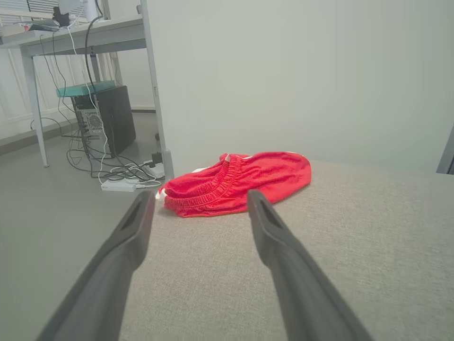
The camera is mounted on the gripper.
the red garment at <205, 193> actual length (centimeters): 26.7
